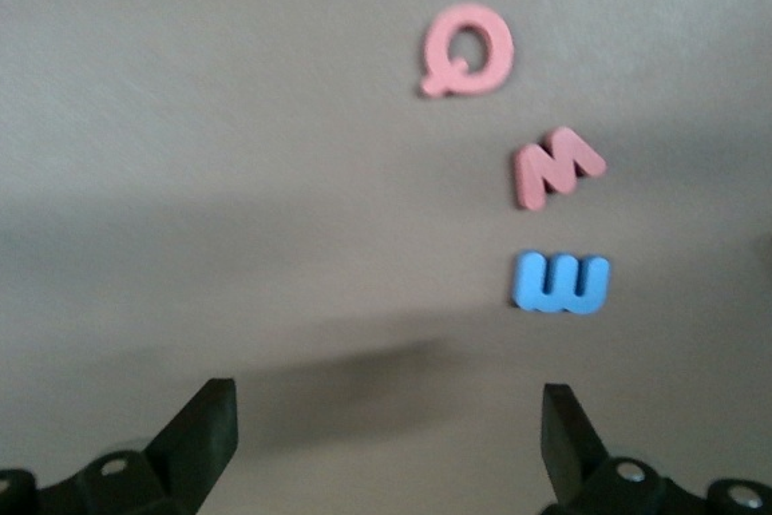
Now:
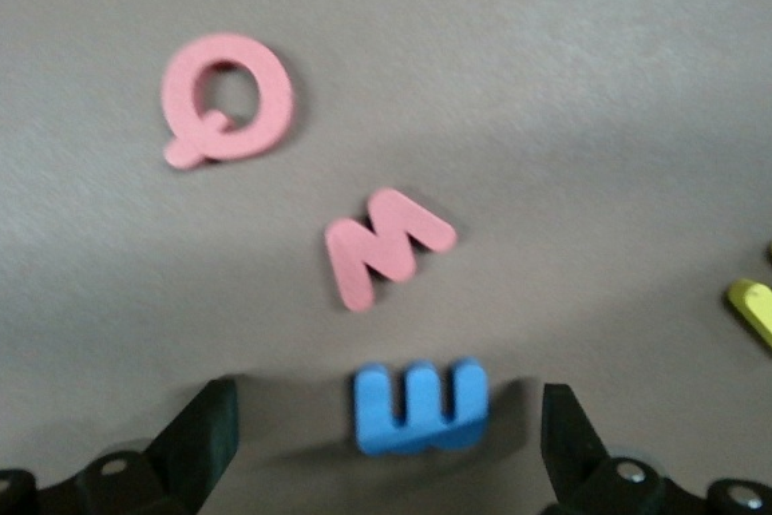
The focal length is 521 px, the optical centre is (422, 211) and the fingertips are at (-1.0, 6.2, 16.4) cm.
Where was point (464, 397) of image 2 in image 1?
[593, 279]
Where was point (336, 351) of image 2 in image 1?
[511, 236]
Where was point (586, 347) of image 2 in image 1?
[676, 260]
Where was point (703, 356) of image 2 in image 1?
[754, 278]
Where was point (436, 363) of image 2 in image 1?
[577, 254]
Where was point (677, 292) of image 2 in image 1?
[744, 231]
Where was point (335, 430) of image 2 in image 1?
[501, 290]
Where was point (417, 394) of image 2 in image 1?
[561, 273]
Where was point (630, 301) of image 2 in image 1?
[711, 232]
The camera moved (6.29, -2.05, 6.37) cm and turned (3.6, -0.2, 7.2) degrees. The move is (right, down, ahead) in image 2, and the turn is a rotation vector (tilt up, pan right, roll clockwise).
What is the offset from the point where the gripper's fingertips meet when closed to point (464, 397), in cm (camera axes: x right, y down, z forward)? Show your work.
Same point in image 1: (593, 279)
Lens distortion: small
Without the rotation = (593, 279) rotated by (-3.6, 0.2, -7.2) degrees = (606, 290)
Disparity in x = 606 - 464 = 142 px
Pixels from centre = 606 - 422 = 184 px
Depth = (focal length * move right - pixels from centre * move ahead) / disparity = (521 * 6.29 - 184 * 6.37) / 142 = (3277.09 - 1172.08) / 142 = 2105.01 / 142 = 14.8 cm
Right of the camera = (x - centre x) * depth / focal length = (464 - 422) * 14.8 / 521 = 1.2 cm
Down from the camera = (y - centre y) * depth / focal length = (397 - 211) * 14.8 / 521 = 5.3 cm
Offset = (right, down, depth) - fingertips = (1.2, 5.3, 14.8) - (-1.0, 6.2, 16.4) = (2.2, -0.9, -1.6) cm
Would the fingertips close on that exact spot? maybe
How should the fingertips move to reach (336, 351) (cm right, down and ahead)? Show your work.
Same point in image 1: (511, 236)
Lens distortion: small
Without the rotation = (511, 236) rotated by (-3.6, 0.2, -7.2) degrees = (518, 257)
Disparity in x = 518 - 336 = 182 px
Pixels from centre = 518 - 422 = 96 px
Depth = (focal length * move right - pixels from centre * move ahead) / disparity = (521 * 6.29 - 96 * 6.37) / 182 = (3277.09 - 611.52) / 182 = 2665.57 / 182 = 14.6 cm
Right of the camera = (x - centre x) * depth / focal length = (336 - 422) * 14.6 / 521 = -2.4 cm
Down from the camera = (y - centre y) * depth / focal length = (351 - 211) * 14.6 / 521 = 3.9 cm
Offset = (right, down, depth) - fingertips = (-2.4, 3.9, 14.6) - (-1.0, 6.2, 16.4) = (-1.4, -2.3, -1.8) cm
Would the fingertips close on that exact spot? no
